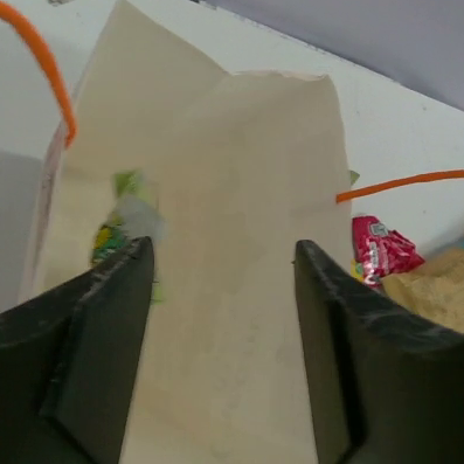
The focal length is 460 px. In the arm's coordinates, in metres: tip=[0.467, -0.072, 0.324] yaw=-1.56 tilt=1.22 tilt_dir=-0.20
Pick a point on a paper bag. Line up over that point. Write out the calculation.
Paper bag: pixel (241, 151)
Spot straight below the gripper: (68, 298)
Offset right in the image ≈ 0.063 m
Offset up in the image ≈ 0.081 m
Image right, in the arm's axes = (cos(yaw), sin(yaw)) = (cos(-1.56), sin(-1.56)) = (0.011, -1.000)
Image up, in the arm's axes = (-sin(yaw), cos(yaw)) = (1.000, 0.011)
Move = offset right * image right + offset up * image up = 0.063 * (0.011, -1.000) + 0.081 * (1.000, 0.011) = (0.082, -0.062) m
Target = tip + move = (0.467, -0.072) + (0.082, -0.062) = (0.549, -0.134) m
Distance to move = sqrt(0.082^2 + (-0.062)^2) = 0.103 m
Already lined up (within 0.02 m)? 0.103 >= 0.02, so no
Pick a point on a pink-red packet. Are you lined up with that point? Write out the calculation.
Pink-red packet: pixel (383, 251)
Spot straight below the gripper: (68, 298)
Offset right in the image ≈ 0.355 m
Offset up in the image ≈ 0.065 m
Image right, in the arm's axes = (cos(yaw), sin(yaw)) = (cos(-1.56), sin(-1.56)) = (0.011, -1.000)
Image up, in the arm's axes = (-sin(yaw), cos(yaw)) = (1.000, 0.011)
Move = offset right * image right + offset up * image up = 0.355 * (0.011, -1.000) + 0.065 * (1.000, 0.011) = (0.069, -0.354) m
Target = tip + move = (0.467, -0.072) + (0.069, -0.354) = (0.536, -0.426) m
Distance to move = sqrt(0.069^2 + (-0.354)^2) = 0.361 m
Lined up (within 0.02 m)? 0.361 >= 0.02, so no
